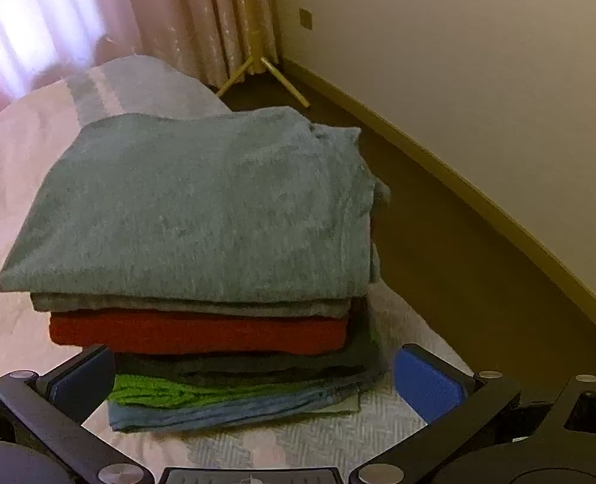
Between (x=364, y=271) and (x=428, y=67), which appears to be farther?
(x=428, y=67)

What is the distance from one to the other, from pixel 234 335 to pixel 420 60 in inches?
55.79

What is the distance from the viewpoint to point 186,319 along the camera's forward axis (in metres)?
0.335

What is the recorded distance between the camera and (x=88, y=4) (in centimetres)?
148.8

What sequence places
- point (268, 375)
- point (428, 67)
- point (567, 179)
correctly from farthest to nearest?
point (428, 67) > point (567, 179) > point (268, 375)

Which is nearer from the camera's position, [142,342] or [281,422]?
[142,342]

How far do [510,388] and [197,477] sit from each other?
6.7 cm

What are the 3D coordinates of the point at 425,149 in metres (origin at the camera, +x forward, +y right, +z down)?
(1.727, 0.524, -0.369)

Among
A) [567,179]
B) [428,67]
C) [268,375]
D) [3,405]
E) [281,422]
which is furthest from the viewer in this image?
[428,67]

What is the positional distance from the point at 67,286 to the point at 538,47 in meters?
1.244

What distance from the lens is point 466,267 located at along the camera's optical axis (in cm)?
153.9

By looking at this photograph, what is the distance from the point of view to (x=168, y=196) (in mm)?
356

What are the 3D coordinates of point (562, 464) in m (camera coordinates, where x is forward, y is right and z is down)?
(0.055, 0.044, 0.035)

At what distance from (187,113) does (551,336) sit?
134.7 cm

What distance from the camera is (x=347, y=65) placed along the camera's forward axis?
72.68 inches

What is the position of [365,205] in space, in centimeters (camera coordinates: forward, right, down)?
(35.8, 5.5, -3.0)

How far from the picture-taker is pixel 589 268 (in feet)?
4.089

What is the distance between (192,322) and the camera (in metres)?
0.336

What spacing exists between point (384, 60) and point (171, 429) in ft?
5.155

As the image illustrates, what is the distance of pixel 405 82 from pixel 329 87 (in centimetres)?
52.8

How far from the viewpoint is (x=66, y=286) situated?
301 millimetres

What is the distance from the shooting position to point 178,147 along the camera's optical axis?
40.7cm

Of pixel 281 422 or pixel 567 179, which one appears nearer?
pixel 281 422
